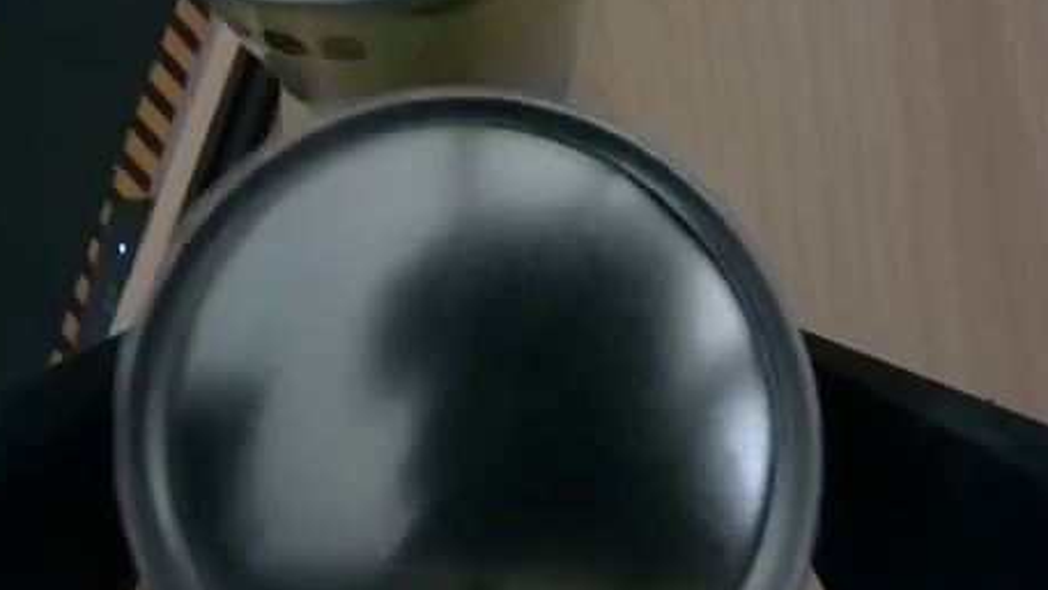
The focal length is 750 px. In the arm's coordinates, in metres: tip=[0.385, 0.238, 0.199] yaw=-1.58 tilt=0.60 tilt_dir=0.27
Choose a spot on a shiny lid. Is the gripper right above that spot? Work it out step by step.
Shiny lid: at (465, 400)
Where the gripper would land: (485, 352)
Gap right in the image: about 0.002 m
Gap up in the image: about -0.007 m
Image right, in the arm's axes = (cos(yaw), sin(yaw)) = (cos(-1.58), sin(-1.58)) = (-0.009, -1.000)
Image up, in the arm's axes = (-sin(yaw), cos(yaw)) = (1.000, -0.009)
Move = gap right * image right + gap up * image up = 0.002 * (-0.009, -1.000) + (-0.007) * (1.000, -0.009) = (-0.007, -0.002) m
Target = tip + move = (0.385, 0.238) + (-0.007, -0.002) = (0.378, 0.236) m
Length of the move = sqrt((-0.007)^2 + (-0.002)^2) = 0.007 m
Lined up (within 0.02 m)? 0.007 < 0.02, so yes
